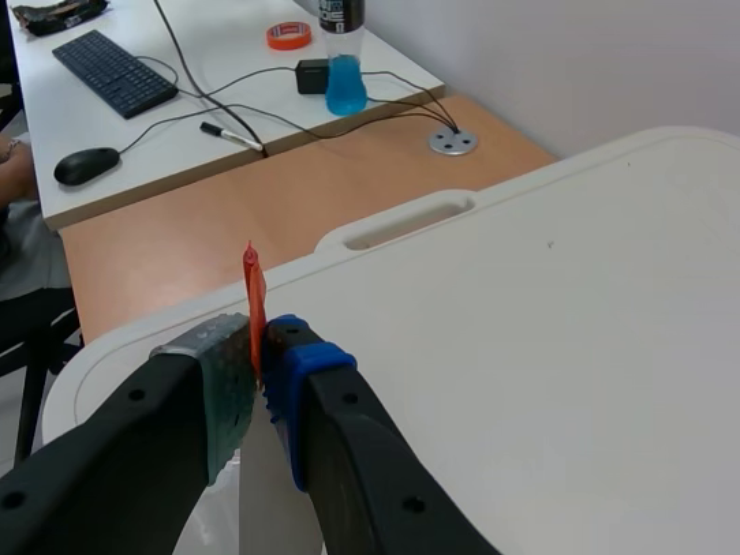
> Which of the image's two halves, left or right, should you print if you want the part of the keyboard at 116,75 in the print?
Left
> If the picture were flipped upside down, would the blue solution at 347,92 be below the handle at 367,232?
Yes
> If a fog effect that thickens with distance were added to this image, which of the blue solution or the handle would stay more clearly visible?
The handle
